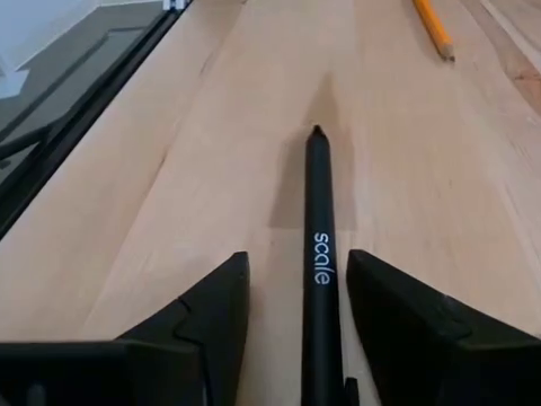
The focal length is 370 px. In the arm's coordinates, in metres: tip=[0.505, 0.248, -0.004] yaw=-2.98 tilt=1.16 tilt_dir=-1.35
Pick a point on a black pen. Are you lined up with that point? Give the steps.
Black pen: pixel (319, 244)
Going straight down, the gripper lands at: (305, 265)
Offset right in the image ~ 0.004 m
Offset up in the image ~ 0.001 m
Image right, in the arm's axes = (cos(yaw), sin(yaw)) = (cos(-2.98), sin(-2.98)) = (-0.987, -0.161)
Image up, in the arm's axes = (-sin(yaw), cos(yaw)) = (0.161, -0.987)
Move = offset right * image right + offset up * image up = 0.004 * (-0.987, -0.161) + 0.001 * (0.161, -0.987) = (-0.004, -0.002) m
Target = tip + move = (0.505, 0.248) + (-0.004, -0.002) = (0.501, 0.246) m
Length of the move = sqrt((-0.004)**2 + (-0.002)**2) = 0.004 m
Lined up (within 0.02 m)? 0.004 < 0.02, so yes
